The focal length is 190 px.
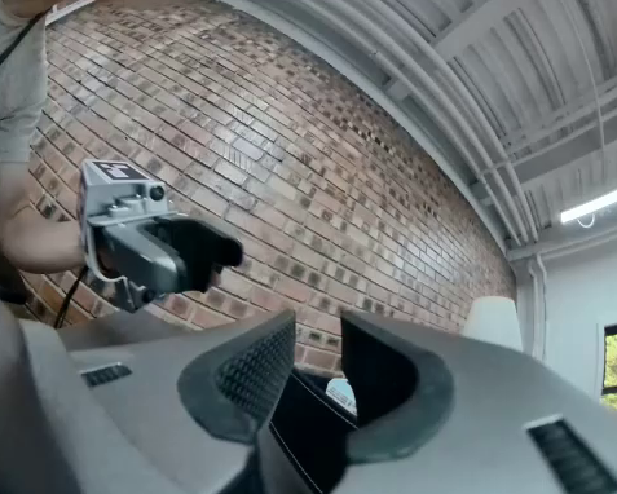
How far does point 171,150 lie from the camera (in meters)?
0.51

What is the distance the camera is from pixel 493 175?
135.9 centimetres

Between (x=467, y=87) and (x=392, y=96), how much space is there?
757mm

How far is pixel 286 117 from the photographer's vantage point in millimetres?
743

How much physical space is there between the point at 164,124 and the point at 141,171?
193mm

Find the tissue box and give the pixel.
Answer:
(344, 392)

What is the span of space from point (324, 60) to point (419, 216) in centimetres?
126.2

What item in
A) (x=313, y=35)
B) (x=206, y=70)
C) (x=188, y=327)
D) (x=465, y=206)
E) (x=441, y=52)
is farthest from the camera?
(x=465, y=206)

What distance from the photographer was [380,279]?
821mm

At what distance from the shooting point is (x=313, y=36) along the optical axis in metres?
1.12

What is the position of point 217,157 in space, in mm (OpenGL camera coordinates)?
(-309, 294, -579)

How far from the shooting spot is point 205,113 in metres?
0.57

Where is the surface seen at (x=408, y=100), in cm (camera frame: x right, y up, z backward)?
(98.1, 141.3, -144.5)

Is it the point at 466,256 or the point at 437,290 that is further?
the point at 466,256

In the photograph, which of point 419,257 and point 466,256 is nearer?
point 419,257

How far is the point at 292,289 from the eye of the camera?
63.2cm

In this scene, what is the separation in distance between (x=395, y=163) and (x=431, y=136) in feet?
3.99

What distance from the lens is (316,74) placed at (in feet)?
2.98
